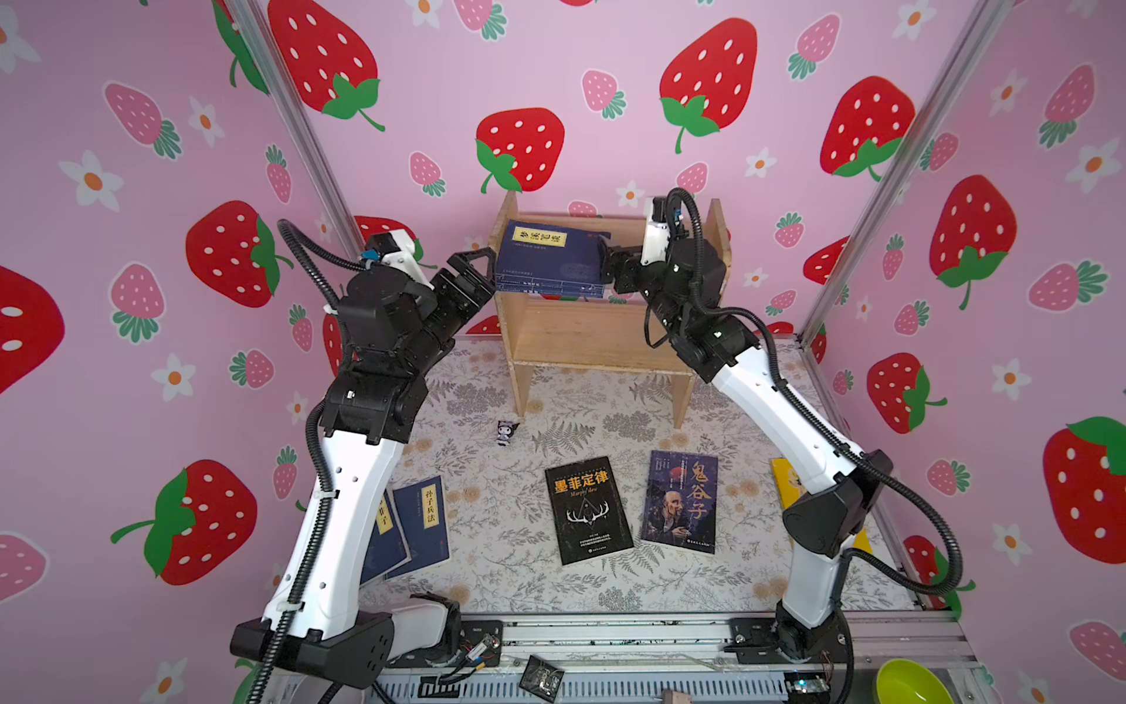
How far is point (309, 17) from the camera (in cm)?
71.7
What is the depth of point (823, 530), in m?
0.491
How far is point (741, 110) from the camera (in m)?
0.831
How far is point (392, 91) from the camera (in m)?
0.815
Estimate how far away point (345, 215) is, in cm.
95.9
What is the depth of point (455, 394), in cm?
111.8
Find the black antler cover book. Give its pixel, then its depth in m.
(589, 518), 0.886 m
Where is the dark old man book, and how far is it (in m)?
(680, 506), 0.903 m
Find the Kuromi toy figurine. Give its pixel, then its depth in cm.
(504, 430), 101.0 cm
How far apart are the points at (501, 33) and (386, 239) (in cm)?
49.7
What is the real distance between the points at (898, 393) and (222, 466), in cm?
125.2
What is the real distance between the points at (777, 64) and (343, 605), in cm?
103.7
